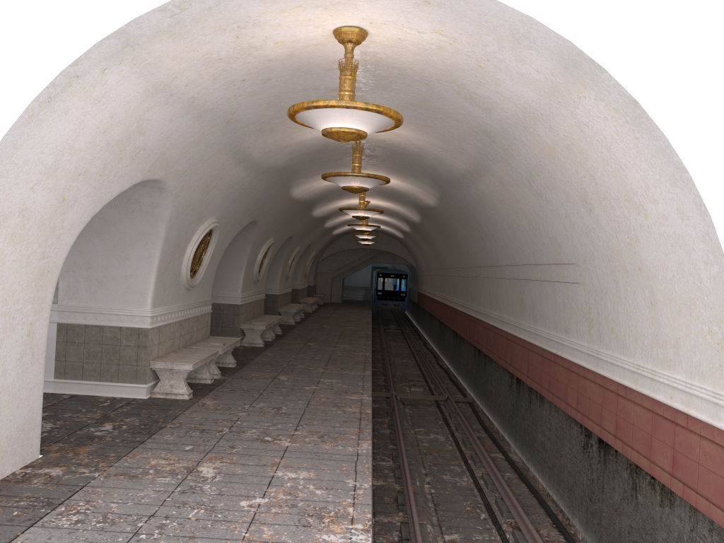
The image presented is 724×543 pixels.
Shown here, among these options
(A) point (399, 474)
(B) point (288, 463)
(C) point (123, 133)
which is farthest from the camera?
(A) point (399, 474)

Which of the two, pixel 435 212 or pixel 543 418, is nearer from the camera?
pixel 543 418

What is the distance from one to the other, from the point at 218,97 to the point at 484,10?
3005 mm

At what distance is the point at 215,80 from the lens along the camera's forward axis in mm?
5929

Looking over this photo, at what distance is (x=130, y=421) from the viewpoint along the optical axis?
24.4 feet

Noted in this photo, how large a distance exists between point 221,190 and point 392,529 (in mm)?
5406

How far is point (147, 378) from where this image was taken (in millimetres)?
8697

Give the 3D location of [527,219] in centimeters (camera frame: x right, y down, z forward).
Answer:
(226, -71, 854)

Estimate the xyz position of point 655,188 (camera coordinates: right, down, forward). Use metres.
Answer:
(2.24, -0.63, 4.78)

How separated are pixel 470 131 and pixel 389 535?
478 cm

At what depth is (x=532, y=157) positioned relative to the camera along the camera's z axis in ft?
22.2

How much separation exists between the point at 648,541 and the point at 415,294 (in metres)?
30.0

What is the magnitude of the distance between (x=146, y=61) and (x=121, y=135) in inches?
39.5

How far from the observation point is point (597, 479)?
23.0 feet

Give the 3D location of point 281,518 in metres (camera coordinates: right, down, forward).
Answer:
(-0.62, 1.91, 4.84)

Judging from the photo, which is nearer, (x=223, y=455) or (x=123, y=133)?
(x=123, y=133)

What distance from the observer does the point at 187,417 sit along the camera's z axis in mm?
7761

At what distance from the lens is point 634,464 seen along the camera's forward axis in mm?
6105

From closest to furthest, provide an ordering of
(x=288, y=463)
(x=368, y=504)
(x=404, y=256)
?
(x=368, y=504)
(x=288, y=463)
(x=404, y=256)

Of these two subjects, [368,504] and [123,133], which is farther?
[123,133]

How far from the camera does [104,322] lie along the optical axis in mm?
8672

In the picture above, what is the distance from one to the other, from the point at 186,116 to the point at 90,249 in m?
3.19

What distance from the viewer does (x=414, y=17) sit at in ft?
16.3
